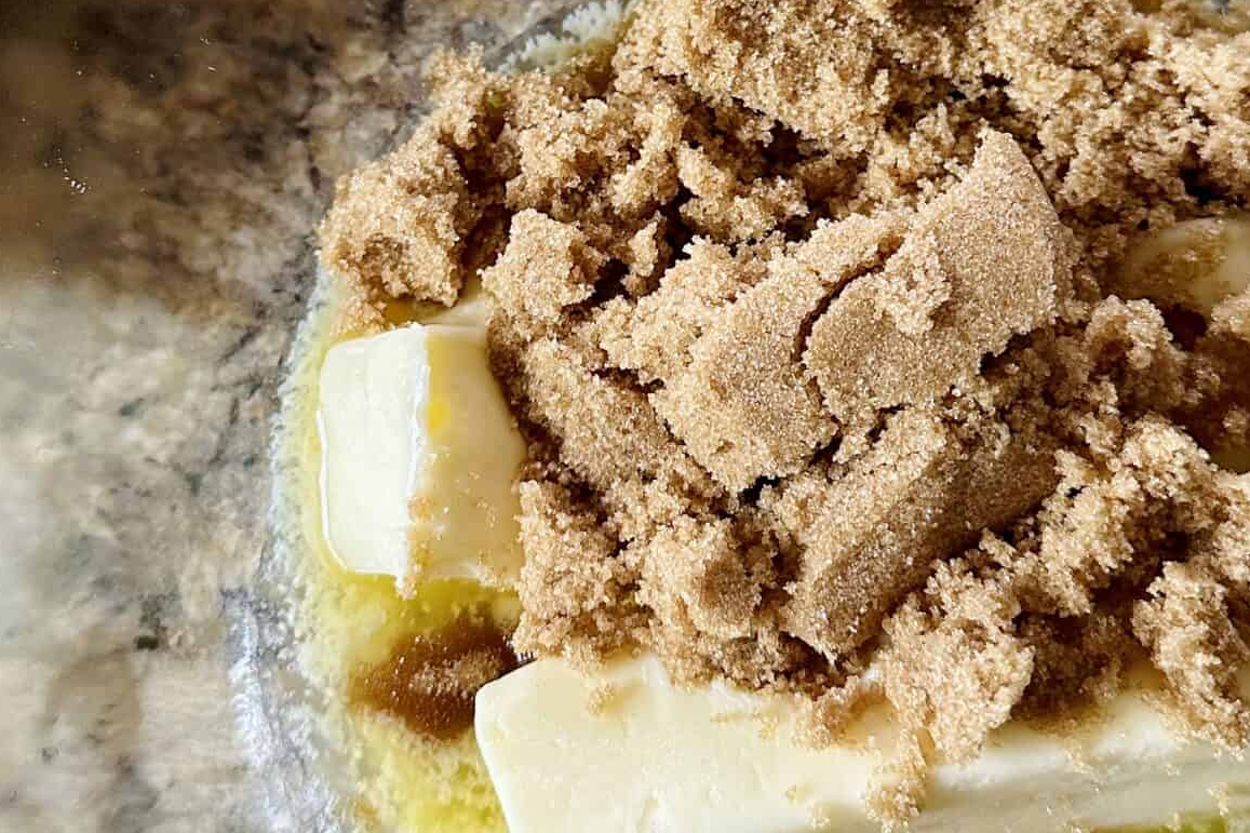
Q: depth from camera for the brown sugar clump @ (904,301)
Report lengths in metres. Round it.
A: Roughly 0.32 metres
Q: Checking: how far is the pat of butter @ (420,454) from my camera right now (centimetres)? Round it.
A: Roughly 34 centimetres
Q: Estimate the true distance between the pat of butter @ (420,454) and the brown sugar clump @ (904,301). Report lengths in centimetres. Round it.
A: Roughly 6 centimetres
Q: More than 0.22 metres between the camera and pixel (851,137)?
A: Yes
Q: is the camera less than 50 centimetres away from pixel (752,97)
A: Yes
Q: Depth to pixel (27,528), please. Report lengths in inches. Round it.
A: Roughly 14 inches
